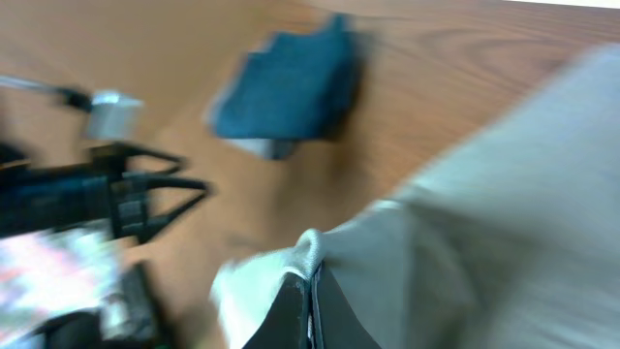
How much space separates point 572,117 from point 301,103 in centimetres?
33.3

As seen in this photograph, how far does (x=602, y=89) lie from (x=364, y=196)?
0.951 ft

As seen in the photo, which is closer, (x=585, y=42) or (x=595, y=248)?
(x=595, y=248)

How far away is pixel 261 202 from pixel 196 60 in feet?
1.675

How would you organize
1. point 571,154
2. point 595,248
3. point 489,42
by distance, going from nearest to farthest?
point 595,248 < point 571,154 < point 489,42

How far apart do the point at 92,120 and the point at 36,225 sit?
0.102 meters

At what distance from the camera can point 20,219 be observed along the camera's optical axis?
10.33 inches

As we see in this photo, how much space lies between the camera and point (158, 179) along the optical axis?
14.23 inches

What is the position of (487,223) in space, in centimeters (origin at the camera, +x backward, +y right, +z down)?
(-32.1, 18.5, 5.2)

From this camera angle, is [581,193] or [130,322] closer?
[581,193]

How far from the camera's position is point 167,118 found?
0.862 meters

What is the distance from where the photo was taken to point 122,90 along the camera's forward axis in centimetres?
77.9

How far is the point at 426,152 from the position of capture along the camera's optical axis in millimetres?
417

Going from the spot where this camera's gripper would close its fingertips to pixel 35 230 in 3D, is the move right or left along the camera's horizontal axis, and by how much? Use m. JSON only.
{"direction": "left", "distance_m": 0.234}

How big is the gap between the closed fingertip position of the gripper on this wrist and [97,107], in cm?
27.7

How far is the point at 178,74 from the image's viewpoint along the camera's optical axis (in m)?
0.826

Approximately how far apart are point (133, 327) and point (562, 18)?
2.525ft

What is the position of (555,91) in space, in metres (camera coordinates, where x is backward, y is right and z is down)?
(-0.369, 0.295, -0.097)

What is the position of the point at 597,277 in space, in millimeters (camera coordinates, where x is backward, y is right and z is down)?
(-270, 251, 90)

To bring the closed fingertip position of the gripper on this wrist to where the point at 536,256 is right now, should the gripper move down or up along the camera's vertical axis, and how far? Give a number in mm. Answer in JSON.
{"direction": "down", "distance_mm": 44}

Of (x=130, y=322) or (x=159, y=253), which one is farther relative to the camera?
(x=159, y=253)

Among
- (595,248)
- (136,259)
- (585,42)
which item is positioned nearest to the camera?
(595,248)

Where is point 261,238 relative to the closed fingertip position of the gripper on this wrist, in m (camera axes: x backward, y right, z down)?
(-0.394, -0.071, 0.067)

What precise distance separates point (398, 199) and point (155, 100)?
0.711 m

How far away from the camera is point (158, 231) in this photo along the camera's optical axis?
30.0cm

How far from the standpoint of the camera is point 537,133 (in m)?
0.357

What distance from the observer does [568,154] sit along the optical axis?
33.1 cm
